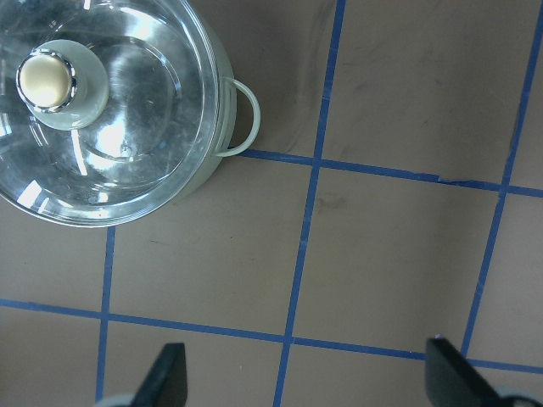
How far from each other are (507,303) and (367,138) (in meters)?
0.291

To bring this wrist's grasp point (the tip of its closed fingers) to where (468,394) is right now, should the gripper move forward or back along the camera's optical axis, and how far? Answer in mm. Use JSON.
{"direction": "back", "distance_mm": 47}

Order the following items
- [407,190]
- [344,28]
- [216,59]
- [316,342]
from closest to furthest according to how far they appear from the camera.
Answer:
[216,59]
[344,28]
[407,190]
[316,342]

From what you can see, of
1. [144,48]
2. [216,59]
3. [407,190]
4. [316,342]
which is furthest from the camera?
[316,342]

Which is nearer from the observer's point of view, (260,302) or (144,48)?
(144,48)

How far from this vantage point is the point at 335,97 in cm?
47.5

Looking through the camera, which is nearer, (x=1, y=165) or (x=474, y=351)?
(x=1, y=165)

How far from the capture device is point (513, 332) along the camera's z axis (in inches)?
20.71

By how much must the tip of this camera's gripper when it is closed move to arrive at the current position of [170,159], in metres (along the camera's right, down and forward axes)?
(-0.115, -0.101, 0.228)

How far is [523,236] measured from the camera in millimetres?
504

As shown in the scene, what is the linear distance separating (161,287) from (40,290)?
161 mm

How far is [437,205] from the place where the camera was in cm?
49.7

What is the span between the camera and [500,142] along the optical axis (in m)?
0.484

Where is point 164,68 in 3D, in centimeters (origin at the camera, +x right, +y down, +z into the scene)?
(-10.9, -12.8, 37.9)

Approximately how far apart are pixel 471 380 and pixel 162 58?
0.366 meters

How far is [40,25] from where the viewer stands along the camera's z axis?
1.225ft

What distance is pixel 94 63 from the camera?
30.7 centimetres

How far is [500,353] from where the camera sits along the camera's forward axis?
20.92 inches

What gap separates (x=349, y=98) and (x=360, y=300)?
0.853 feet

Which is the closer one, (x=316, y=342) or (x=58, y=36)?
(x=58, y=36)

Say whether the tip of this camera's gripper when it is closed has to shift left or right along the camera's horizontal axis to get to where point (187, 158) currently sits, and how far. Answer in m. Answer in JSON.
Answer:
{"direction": "left", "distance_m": 0.094}

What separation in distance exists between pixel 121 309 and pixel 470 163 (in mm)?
488

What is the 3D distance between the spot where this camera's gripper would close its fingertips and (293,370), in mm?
412

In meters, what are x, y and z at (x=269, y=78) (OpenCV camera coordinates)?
(-0.009, -0.147, 0.471)

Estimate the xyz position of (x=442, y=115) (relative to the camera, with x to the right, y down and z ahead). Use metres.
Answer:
(0.202, -0.104, 0.478)

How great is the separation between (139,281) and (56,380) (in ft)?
0.623

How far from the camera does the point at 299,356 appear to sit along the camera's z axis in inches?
20.92
